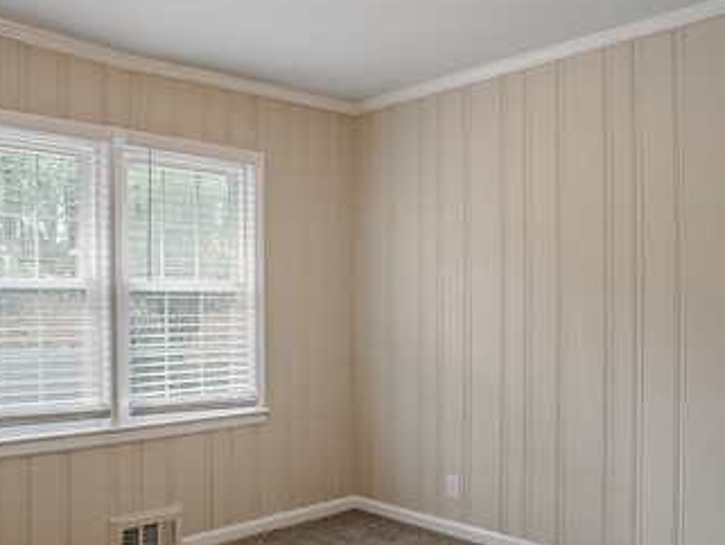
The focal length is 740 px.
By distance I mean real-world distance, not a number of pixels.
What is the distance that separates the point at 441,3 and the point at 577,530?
2.52m

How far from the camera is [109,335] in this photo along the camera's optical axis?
347 cm

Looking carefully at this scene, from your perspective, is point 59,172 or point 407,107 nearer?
point 59,172

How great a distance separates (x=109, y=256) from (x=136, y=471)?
1.07m

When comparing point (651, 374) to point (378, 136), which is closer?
point (651, 374)

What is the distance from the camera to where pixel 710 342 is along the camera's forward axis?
329cm

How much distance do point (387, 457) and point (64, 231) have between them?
7.64 ft

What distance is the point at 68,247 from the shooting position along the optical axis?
132 inches

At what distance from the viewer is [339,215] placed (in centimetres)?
466

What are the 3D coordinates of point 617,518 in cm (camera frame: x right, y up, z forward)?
(118, -115, 352)

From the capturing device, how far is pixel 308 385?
4.43 meters

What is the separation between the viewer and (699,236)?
11.0 feet

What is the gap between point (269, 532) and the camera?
161 inches

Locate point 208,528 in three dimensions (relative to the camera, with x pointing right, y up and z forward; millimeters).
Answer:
(-827, -1369, 3841)

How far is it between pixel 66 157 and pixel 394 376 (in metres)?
2.25

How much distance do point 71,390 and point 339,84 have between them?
2.27 meters

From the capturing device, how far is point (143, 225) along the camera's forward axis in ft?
12.0

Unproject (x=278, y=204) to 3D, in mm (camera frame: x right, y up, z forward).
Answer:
(-497, 392, 4303)

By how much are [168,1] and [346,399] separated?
2.60m

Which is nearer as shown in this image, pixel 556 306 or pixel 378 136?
pixel 556 306

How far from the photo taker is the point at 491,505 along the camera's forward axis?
397 centimetres
